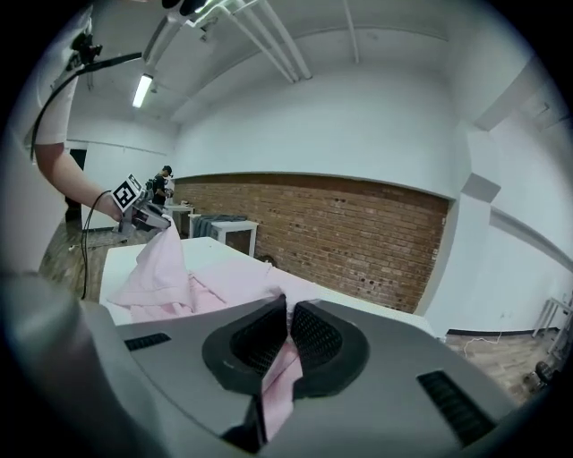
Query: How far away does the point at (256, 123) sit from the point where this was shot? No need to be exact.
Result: 153 centimetres.
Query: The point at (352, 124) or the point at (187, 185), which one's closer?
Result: The point at (352, 124).
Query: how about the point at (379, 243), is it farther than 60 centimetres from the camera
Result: Yes.
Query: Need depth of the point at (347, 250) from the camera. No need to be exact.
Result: 131 centimetres.
